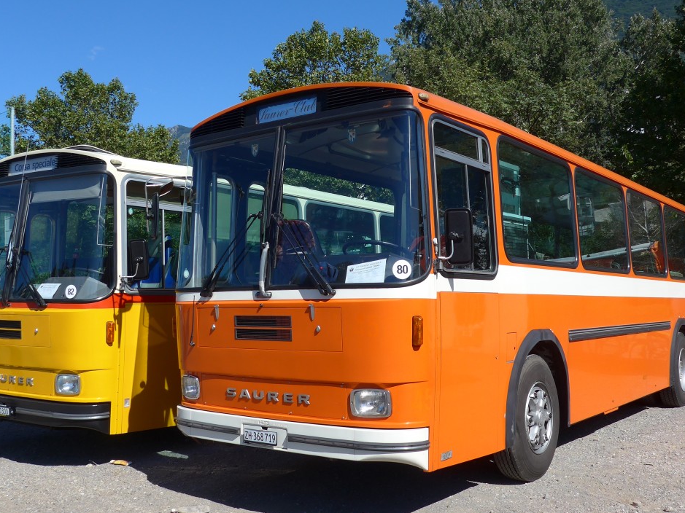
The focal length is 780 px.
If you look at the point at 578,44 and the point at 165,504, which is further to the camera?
the point at 578,44

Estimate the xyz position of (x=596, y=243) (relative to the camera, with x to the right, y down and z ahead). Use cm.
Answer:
(272, -14, 837)

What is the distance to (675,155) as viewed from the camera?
25620mm

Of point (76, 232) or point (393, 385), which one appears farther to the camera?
point (76, 232)

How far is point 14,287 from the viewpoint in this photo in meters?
7.59

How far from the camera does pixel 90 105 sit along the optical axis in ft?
95.7

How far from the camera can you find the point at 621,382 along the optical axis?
8762mm

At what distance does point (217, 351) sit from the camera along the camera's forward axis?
6.02 m

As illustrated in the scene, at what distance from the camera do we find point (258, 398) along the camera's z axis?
575 centimetres

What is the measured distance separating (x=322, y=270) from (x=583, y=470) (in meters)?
3.32

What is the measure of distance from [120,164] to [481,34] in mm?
38336

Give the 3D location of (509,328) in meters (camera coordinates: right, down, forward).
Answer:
(1.34, 0.57, 6.27)

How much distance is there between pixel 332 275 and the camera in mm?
5451

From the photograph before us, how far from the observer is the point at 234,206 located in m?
6.21

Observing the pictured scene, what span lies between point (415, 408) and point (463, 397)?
1.90 ft

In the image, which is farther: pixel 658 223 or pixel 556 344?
pixel 658 223

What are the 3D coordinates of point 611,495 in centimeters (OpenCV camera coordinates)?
(212, 188, 620)

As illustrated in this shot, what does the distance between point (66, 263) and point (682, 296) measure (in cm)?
856

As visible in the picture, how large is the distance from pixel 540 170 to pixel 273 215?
2834 millimetres

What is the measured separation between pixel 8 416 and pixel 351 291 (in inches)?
156

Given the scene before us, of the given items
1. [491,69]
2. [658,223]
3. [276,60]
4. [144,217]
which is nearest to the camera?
[144,217]

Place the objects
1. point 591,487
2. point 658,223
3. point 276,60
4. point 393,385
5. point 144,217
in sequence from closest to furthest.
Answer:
point 393,385 → point 591,487 → point 144,217 → point 658,223 → point 276,60

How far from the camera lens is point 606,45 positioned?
47.3 m
